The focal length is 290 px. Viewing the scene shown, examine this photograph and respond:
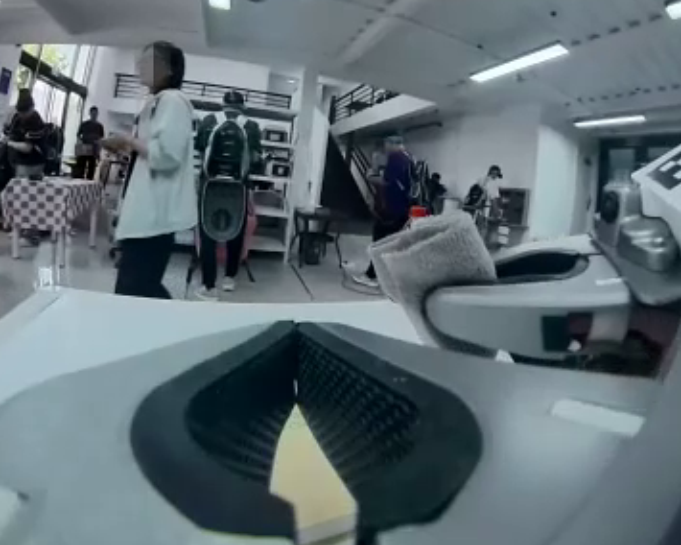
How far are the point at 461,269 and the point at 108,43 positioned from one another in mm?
4749

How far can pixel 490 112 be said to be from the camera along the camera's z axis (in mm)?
4638

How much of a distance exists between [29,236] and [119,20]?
9.652ft

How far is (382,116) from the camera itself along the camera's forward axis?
534.0 cm

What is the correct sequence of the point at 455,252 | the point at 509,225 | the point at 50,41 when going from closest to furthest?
the point at 455,252
the point at 50,41
the point at 509,225

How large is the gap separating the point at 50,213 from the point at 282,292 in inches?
88.95

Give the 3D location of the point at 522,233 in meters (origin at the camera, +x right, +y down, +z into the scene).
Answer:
(3.119, -0.506, 4.691)

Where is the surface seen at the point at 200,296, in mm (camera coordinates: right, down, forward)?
(-1114, 240, 2237)

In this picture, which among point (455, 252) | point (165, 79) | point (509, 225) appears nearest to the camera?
point (455, 252)

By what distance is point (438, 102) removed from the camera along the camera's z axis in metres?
4.358

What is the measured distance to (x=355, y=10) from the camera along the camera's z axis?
2238mm

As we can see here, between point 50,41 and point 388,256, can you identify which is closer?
point 388,256

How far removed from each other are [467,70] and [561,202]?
119.13 inches

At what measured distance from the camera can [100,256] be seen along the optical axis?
97.53 inches

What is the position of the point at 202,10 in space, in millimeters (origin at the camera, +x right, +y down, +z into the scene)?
(-1408, -2678, 1968)

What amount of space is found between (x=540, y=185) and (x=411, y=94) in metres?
2.668

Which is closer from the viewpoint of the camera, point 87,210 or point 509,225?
point 87,210

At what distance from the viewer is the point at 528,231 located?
15.071 feet

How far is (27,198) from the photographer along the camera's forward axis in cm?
163.7

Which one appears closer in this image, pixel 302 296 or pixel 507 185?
pixel 302 296

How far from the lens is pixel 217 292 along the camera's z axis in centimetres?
240.2

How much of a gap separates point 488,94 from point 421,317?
5.498m

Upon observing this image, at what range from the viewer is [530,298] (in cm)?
13.3
